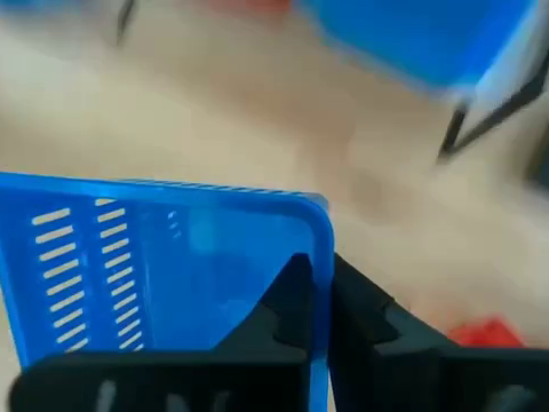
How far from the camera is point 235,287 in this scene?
6.27 inches

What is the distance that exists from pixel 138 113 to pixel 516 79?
15.77 inches

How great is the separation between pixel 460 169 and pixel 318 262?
0.32 m

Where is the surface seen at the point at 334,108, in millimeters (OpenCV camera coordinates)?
(63, -102, 386)

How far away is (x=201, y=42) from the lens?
1.410 feet

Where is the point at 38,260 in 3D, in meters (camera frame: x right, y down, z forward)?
(-0.082, 0.019, 0.129)

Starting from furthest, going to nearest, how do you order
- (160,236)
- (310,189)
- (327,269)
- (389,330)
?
(310,189)
(160,236)
(327,269)
(389,330)

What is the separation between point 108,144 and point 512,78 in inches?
17.24

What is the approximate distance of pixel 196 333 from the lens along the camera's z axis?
0.17 metres

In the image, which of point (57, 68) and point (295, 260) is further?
point (57, 68)

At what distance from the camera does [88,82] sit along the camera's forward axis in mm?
453

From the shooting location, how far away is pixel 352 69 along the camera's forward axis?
0.39m

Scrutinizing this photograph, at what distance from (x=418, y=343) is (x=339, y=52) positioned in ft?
1.27

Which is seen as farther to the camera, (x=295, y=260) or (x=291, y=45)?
(x=291, y=45)

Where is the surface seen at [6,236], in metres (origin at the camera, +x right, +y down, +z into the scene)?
(-0.086, 0.010, 0.119)

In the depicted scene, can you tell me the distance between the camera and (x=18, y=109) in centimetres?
46.7

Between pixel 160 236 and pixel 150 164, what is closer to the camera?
pixel 160 236

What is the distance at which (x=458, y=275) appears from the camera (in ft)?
1.13

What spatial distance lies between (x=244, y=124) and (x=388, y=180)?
0.16 meters

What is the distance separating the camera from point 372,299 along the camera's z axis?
73 mm

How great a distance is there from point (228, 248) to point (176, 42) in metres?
0.36

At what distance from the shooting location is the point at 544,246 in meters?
0.33

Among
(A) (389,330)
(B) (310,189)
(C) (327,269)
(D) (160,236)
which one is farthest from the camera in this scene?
(B) (310,189)
